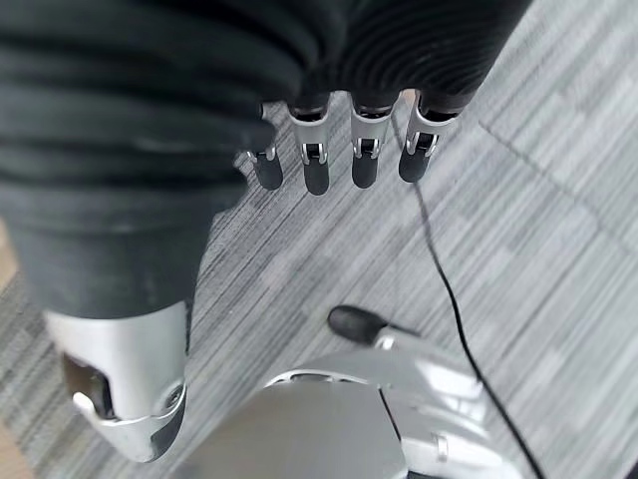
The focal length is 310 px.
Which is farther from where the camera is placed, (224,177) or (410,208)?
(410,208)

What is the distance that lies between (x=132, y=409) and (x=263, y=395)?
11.2 cm

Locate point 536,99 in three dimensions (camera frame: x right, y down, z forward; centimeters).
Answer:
(45.0, -30.2, 61.2)

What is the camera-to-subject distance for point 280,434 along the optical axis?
6.28 inches

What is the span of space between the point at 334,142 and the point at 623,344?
2.209 feet

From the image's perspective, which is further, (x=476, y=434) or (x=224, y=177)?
(x=476, y=434)

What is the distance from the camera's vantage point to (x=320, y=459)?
0.143 metres

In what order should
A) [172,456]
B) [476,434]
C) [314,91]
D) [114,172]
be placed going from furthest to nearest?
[172,456] > [476,434] > [314,91] > [114,172]

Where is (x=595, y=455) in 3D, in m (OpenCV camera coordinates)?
(0.549, 0.376, 0.586)

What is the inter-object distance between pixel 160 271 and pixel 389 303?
570 mm

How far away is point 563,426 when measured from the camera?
589 millimetres

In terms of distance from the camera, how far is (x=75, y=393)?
0.081 meters

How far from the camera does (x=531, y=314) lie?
598 mm

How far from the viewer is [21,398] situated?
58.2 cm

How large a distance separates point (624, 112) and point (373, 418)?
0.817 meters

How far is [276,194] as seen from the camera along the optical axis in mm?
606

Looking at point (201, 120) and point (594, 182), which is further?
point (594, 182)

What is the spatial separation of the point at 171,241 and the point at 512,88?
2.520ft

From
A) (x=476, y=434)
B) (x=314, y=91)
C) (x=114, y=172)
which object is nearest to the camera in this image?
(x=114, y=172)

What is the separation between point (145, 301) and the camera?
7.0 cm

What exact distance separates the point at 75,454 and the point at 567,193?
1.044m

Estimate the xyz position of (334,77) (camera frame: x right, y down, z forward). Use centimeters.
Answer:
(0.7, -4.3, 7.7)

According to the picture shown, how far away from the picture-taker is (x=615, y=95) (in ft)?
2.016
